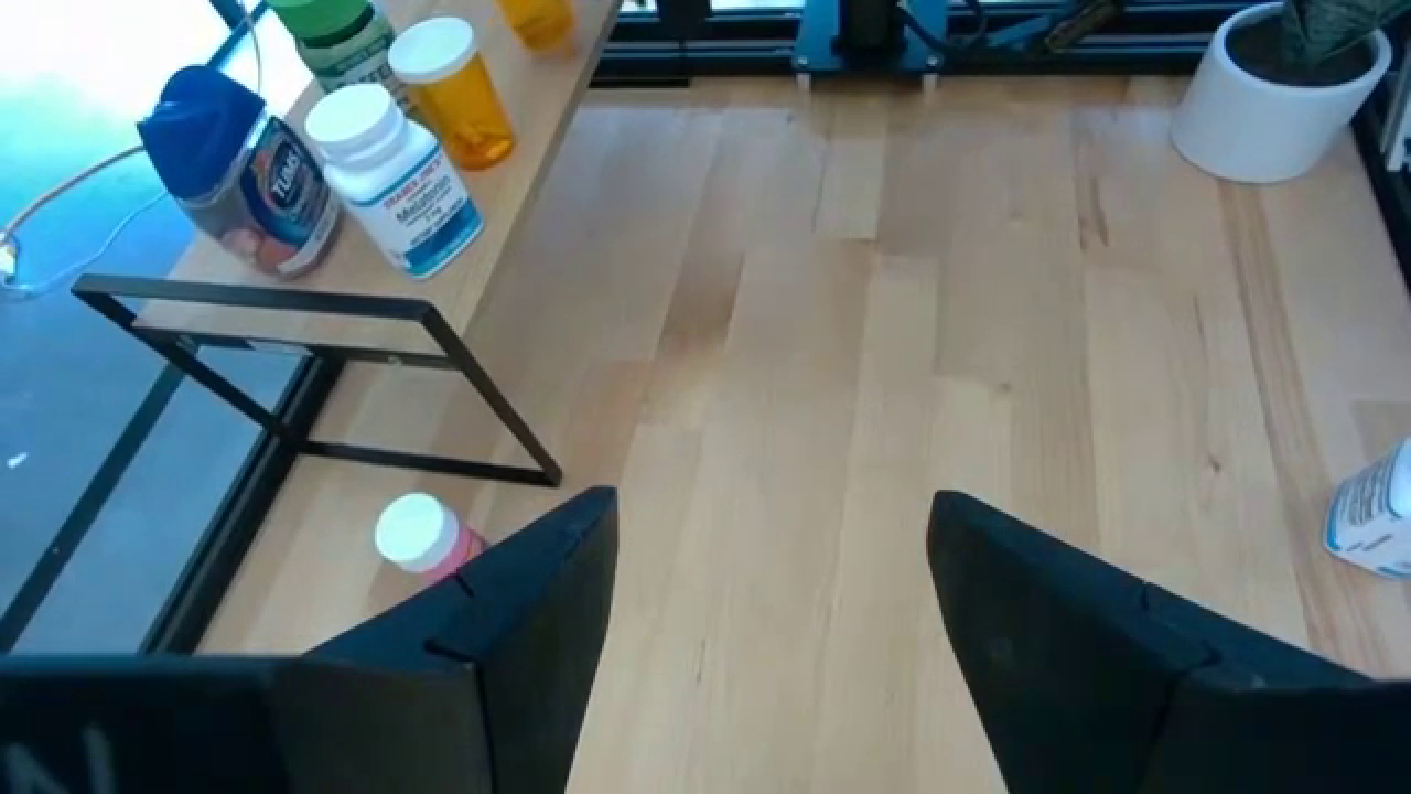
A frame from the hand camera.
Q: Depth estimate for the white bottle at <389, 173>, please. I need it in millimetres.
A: I'd say 312 mm.
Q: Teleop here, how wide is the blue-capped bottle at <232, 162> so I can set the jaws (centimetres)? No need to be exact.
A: I'd say 6 cm.
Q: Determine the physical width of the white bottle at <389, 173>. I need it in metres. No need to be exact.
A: Just about 0.05 m.
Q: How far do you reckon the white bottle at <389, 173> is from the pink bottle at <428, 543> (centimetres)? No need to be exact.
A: Best guess: 18 cm.
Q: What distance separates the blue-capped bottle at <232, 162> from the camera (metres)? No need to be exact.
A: 0.32 m or so.
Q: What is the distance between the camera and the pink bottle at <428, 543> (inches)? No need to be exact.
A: Close to 14 in.
